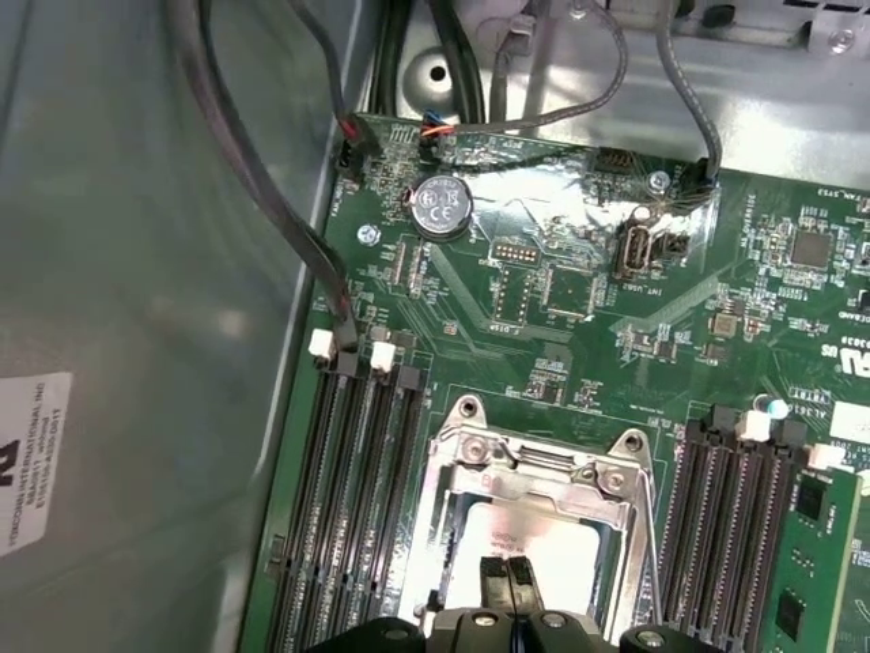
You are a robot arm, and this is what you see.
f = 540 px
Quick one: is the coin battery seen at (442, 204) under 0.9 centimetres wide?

Nope

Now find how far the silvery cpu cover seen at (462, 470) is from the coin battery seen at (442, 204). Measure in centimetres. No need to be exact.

9 centimetres

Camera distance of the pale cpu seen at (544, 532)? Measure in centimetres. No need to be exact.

17 centimetres

